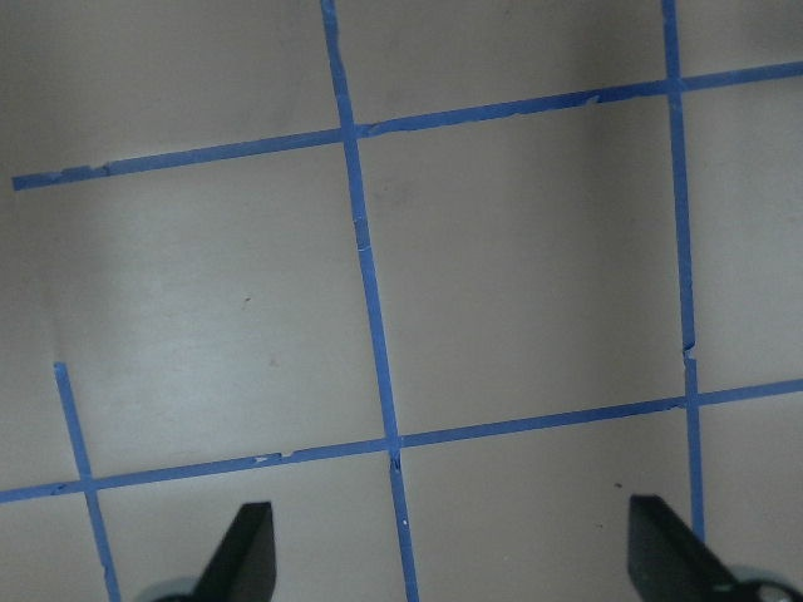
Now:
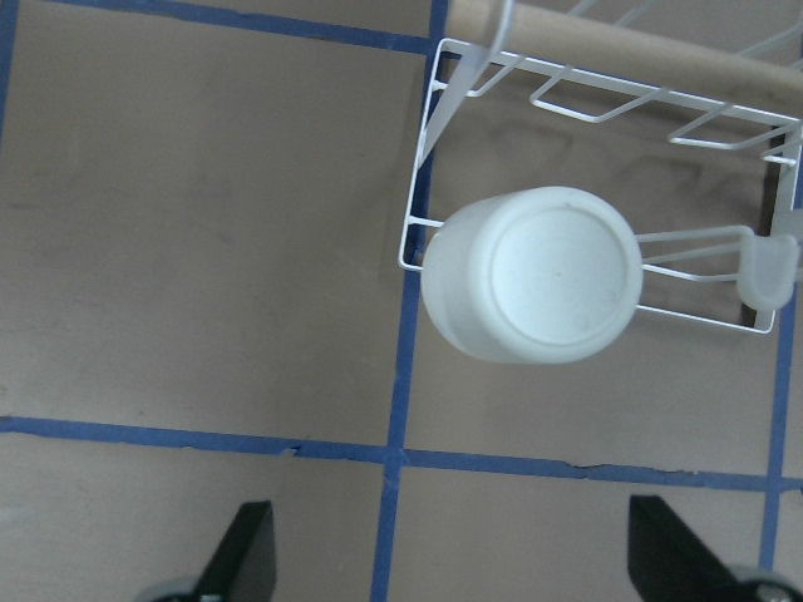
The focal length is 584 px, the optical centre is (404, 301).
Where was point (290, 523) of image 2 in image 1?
[603, 156]
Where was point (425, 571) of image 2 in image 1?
[715, 172]
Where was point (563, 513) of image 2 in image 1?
out of view
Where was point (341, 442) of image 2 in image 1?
[631, 83]
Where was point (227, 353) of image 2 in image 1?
[529, 31]
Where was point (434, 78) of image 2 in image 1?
out of view
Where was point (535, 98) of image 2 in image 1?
out of view
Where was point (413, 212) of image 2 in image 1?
out of view
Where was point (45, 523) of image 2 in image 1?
[424, 195]
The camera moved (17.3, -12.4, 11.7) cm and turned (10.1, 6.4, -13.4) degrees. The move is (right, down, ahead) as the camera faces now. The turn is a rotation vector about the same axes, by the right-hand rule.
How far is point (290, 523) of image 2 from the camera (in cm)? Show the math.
Match in image 1: (603, 156)
Lens distortion: small
With the camera's turn undone = (603, 156) rotated by (-10.1, -6.4, 13.4) degrees = (544, 303)
Disparity in x = 544 − 290 = 254 px
Pixels from centre = 544 − 404 = 140 px
Depth = (focal length × move right − pixels from centre × move ahead) / disparity = (584 × 17.3 − 140 × 11.7) / 254 = (10103.2 − 1638) / 254 = 8465.2 / 254 = 33.3 cm
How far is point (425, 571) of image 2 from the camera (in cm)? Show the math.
Match in image 1: (715, 172)
Lens distortion: small
With the camera's turn undone = (715, 172) rotated by (-10.1, -6.4, 13.4) degrees = (641, 343)
Disparity in y = 343 − 571 = -228 px
Pixels from centre = 343 − 301 = 42 px
Depth = (focal length × move down − pixels from centre × move ahead) / disparity = (584 × (-12.4) − 42 × 11.7) / (-228) = (-7241.6 − 491.4) / (-228) = -7733 / (-228) = 33.9 cm
